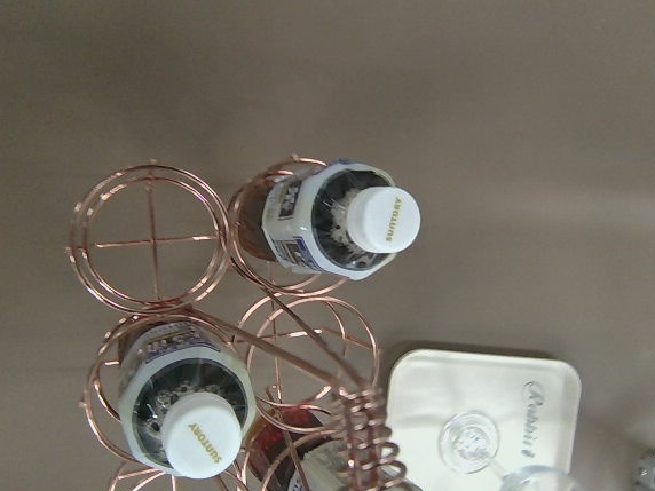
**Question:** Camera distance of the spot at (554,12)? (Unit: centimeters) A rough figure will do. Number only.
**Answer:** 57

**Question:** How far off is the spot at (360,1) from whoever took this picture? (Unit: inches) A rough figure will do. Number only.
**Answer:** 21

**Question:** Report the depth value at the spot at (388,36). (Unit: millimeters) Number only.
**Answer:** 533

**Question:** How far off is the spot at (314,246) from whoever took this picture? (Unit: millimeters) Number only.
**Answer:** 312

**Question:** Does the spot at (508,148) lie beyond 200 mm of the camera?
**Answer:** yes

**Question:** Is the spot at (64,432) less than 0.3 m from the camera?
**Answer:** no

